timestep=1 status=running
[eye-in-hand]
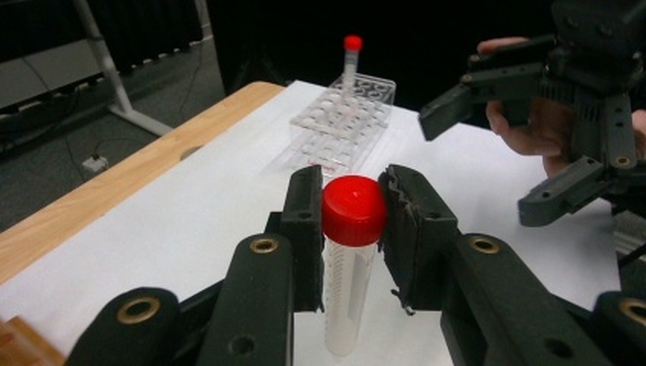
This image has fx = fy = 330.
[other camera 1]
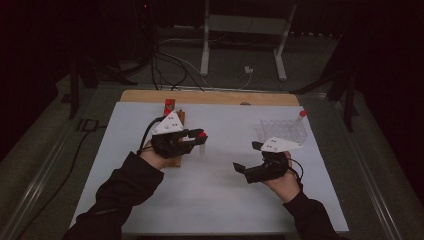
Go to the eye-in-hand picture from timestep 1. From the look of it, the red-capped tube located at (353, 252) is 9.4 cm from the camera.
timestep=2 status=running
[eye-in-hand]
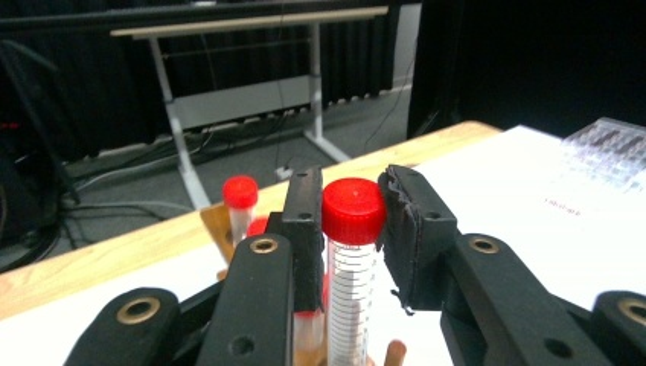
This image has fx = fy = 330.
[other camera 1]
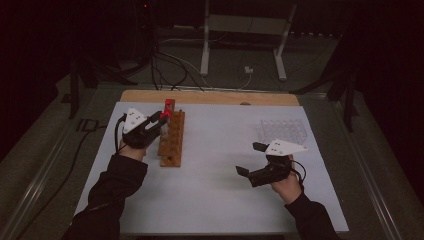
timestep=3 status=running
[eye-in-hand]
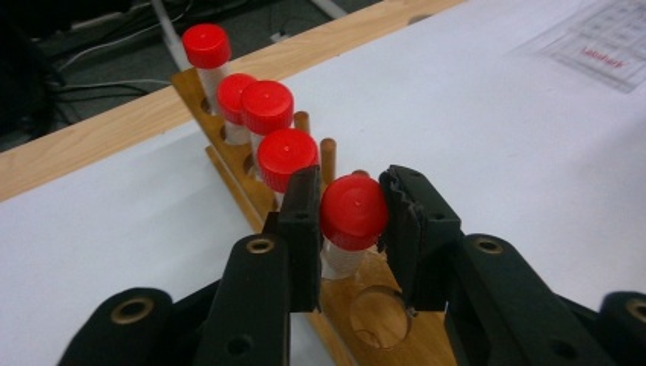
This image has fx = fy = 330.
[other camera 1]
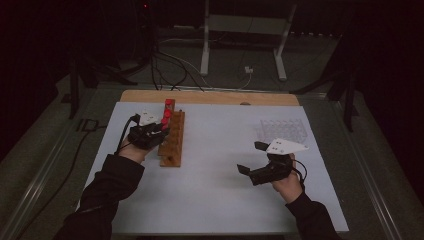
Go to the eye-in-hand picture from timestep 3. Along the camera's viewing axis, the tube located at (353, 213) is 8.8 cm out.
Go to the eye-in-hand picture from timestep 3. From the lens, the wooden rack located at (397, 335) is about 11.9 cm away.
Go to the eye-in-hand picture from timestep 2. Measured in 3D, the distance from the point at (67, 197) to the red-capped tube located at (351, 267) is 188.6 cm.
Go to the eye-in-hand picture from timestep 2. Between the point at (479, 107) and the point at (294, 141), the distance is 103.3 cm.
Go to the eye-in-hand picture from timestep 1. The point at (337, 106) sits 42.1 cm from the camera.
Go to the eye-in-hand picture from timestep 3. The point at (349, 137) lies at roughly 29.4 cm from the camera.
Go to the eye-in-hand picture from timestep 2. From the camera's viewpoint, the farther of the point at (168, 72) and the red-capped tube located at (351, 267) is the point at (168, 72).
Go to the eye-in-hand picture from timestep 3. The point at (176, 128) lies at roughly 31.3 cm from the camera.
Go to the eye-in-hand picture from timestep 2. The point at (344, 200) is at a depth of 8.8 cm.
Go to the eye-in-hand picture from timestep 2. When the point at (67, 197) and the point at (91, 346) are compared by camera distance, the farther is the point at (67, 197).
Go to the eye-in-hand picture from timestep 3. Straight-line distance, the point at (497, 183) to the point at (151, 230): 26.8 cm.
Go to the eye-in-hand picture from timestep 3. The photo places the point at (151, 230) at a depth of 25.0 cm.
